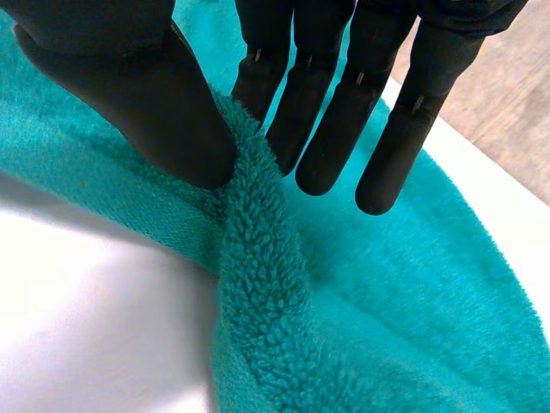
Query: The point at column 476, row 158 is how far from the camera?
A: 16 cm B: 53 cm C: 29 cm
Result: B
Query: The point at column 504, row 125 is how far from the camera?
A: 57 cm B: 27 cm C: 121 cm
Result: A
Query: The point at column 480, row 211 is how far from the camera?
A: 34 cm B: 57 cm
Result: A
Query: The point at column 490, row 64 is how far from the camera?
A: 57 cm B: 256 cm C: 121 cm
Result: A
Query: The point at column 511, row 204 is how far from the camera?
A: 81 cm B: 12 cm C: 23 cm D: 43 cm
Result: D
Query: The point at column 508, row 235 is how far from the camera?
A: 60 cm B: 33 cm
Result: B
